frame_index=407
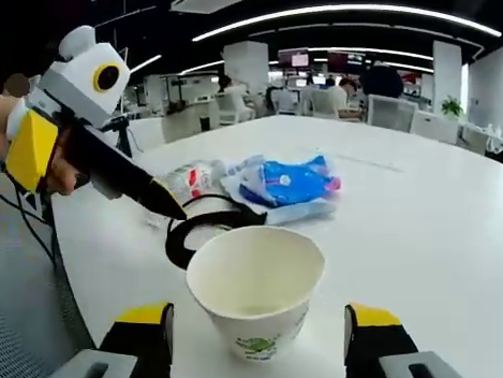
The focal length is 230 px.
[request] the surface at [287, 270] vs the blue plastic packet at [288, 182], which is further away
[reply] blue plastic packet at [288, 182]
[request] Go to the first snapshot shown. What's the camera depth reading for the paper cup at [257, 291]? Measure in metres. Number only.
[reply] 0.14
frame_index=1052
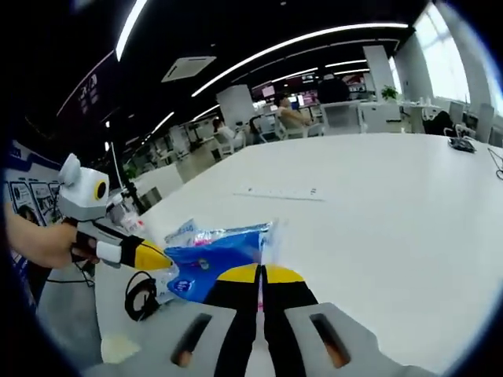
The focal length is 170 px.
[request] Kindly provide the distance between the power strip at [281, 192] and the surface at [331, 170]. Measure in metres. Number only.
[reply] 0.17
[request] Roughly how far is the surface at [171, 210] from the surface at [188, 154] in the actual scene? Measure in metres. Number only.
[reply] 5.33
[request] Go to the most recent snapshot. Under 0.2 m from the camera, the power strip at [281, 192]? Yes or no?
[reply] No.
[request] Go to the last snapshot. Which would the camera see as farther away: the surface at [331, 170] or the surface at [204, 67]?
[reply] surface at [204, 67]
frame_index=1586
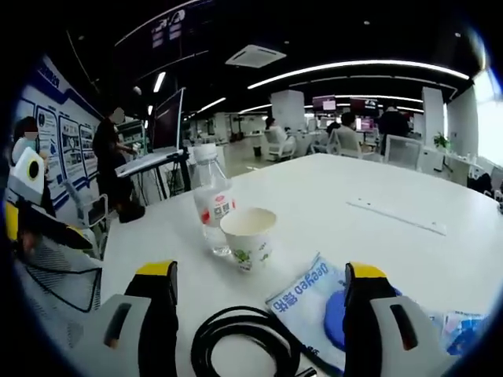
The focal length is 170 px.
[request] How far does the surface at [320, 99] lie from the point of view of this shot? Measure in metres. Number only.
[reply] 3.02
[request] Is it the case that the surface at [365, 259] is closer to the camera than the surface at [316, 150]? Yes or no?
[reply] Yes.
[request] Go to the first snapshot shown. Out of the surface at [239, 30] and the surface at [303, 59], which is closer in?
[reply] surface at [303, 59]
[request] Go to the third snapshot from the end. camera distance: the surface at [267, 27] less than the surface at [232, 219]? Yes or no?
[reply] No.
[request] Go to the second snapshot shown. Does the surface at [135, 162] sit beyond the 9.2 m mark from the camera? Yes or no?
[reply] No.
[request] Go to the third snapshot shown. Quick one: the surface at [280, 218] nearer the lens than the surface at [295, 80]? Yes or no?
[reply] Yes.
